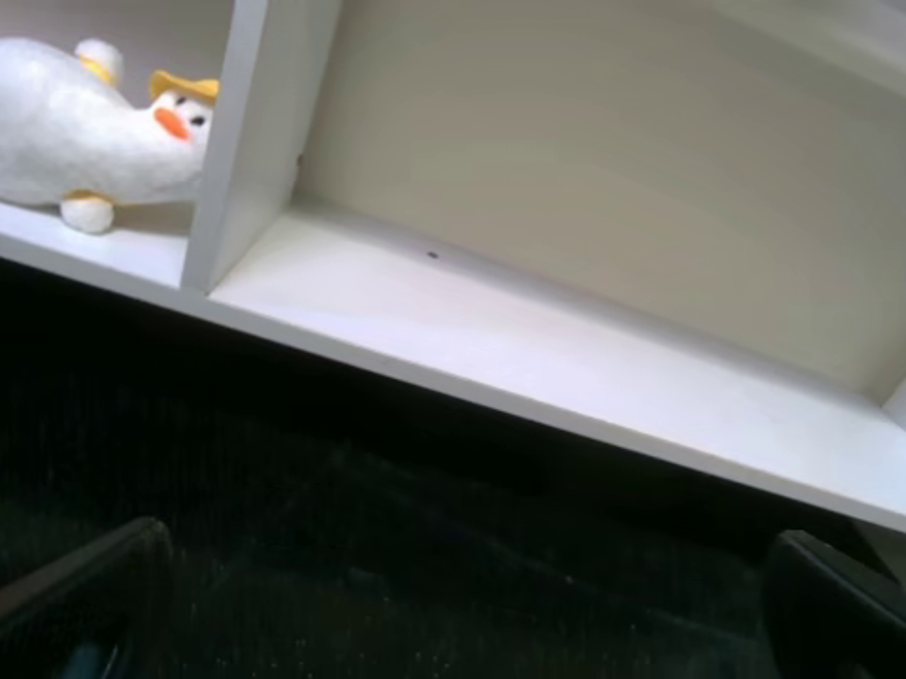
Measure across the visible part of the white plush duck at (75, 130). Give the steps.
True span ~ 9.1 cm
Edge pixels: (50, 202), (106, 43)
Span in pixels = sqrt((106 - 50)**2 + (202 - 43)**2) = 169 px
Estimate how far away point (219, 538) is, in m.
0.292
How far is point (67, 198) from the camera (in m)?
0.309
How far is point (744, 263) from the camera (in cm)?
50.2
